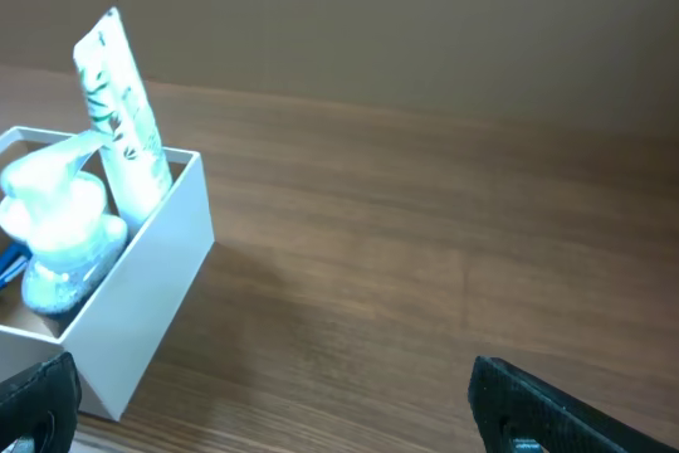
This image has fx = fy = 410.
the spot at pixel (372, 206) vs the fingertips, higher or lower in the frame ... higher
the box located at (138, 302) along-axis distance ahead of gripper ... 16 cm
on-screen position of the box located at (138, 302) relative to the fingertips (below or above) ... above
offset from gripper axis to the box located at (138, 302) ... left 10 cm, down 9 cm
